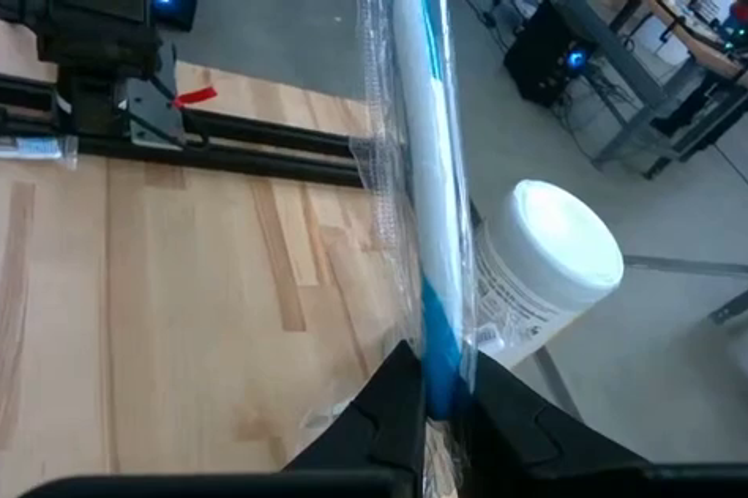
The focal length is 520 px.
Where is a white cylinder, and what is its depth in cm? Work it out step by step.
Position in the image: (548, 251)
Endpoints: (490, 219), (569, 322)
Span in pixels = sqrt((569 - 490)^2 + (322 - 219)^2) = 130 px
Actual span: about 9.5 cm
Distance = focal length * actual span / span in pixels = 520 * 9.5 / 130 = 38.0 cm
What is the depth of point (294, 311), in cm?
48.7
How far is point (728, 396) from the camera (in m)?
2.334
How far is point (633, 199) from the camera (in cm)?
317.4
